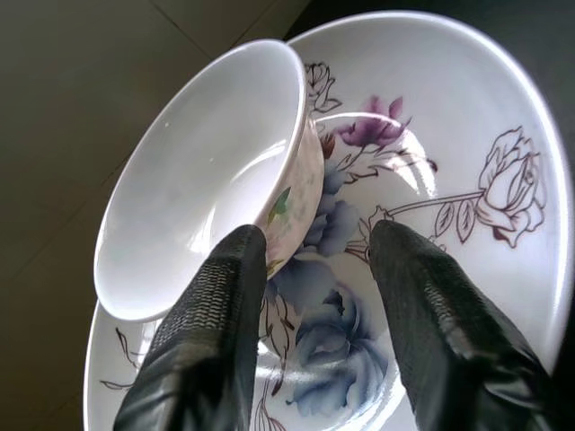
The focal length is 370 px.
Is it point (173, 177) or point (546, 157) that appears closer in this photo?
point (546, 157)

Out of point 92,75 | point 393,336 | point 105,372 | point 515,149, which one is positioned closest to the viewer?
point 393,336

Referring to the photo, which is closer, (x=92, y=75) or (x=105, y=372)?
(x=105, y=372)

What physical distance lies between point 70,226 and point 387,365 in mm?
390

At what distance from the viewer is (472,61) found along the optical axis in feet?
0.42

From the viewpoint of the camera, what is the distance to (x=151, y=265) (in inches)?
7.16

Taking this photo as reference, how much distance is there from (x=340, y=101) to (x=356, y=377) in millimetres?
123

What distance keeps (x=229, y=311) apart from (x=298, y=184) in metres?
0.07

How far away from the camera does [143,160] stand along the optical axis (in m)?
0.20

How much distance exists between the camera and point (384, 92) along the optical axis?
164 millimetres

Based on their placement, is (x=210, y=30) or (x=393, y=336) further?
(x=210, y=30)

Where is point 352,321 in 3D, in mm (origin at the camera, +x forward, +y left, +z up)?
(138, -25, -42)

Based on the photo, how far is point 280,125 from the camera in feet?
0.58

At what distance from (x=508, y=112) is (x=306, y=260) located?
9.5 cm

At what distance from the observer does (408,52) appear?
0.491 ft

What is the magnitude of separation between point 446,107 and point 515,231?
0.06m

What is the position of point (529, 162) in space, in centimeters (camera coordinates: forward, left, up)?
(10.6, -7.1, 1.4)

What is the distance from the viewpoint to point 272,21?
0.31 m

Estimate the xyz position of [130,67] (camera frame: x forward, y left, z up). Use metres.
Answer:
(0.305, 0.132, 0.121)

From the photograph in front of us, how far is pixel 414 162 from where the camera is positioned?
5.98 inches

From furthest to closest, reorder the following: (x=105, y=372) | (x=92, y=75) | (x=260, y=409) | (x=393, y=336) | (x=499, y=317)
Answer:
(x=92, y=75)
(x=105, y=372)
(x=260, y=409)
(x=393, y=336)
(x=499, y=317)

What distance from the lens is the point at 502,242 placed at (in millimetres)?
111

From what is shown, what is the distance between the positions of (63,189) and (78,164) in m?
0.04
